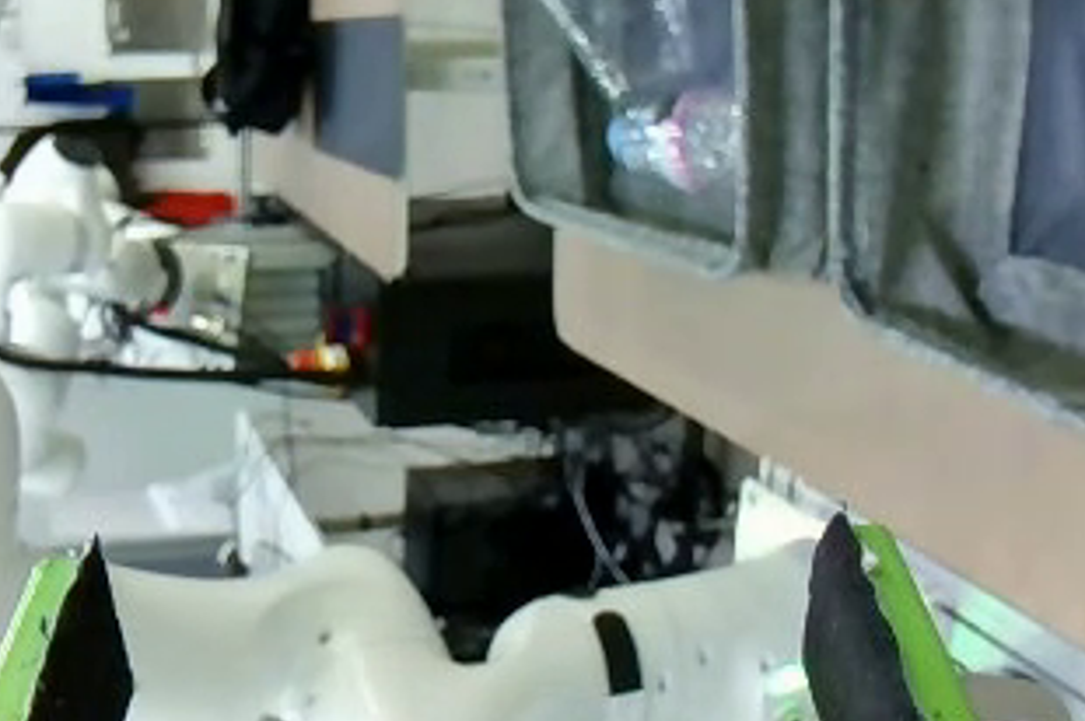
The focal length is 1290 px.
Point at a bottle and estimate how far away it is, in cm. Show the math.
Position in the image: (687, 148)
Endpoints: (668, 111), (693, 192)
Apparent size = √((693 − 668)² + (192 − 111)²) = 85 px
Real size ≈ 4.6 cm
Distance = focal length × real size / apparent size = 1290 × 4.6 / 85 = 69.8 cm
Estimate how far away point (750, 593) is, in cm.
82.9
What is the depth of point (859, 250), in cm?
50.7
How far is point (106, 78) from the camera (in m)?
5.45
